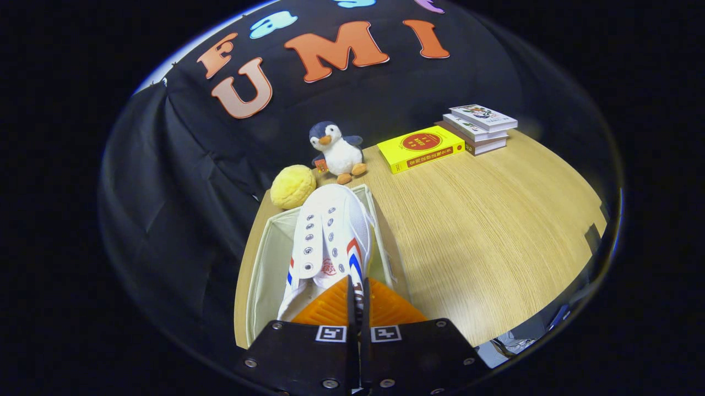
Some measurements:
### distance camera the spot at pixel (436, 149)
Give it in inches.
19.2 in

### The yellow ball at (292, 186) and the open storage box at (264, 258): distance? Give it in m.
0.320 m

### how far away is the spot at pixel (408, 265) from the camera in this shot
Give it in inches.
12.1 in

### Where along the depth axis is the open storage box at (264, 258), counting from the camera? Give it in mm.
242 mm

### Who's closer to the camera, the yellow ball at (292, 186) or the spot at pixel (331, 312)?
the spot at pixel (331, 312)

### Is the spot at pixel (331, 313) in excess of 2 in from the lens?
yes

